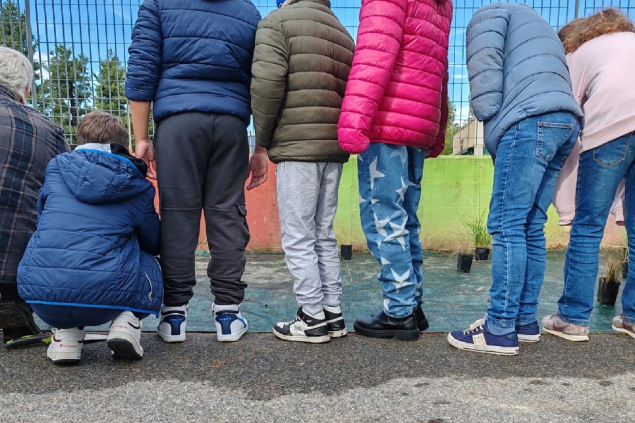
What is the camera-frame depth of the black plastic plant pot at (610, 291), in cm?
342.4
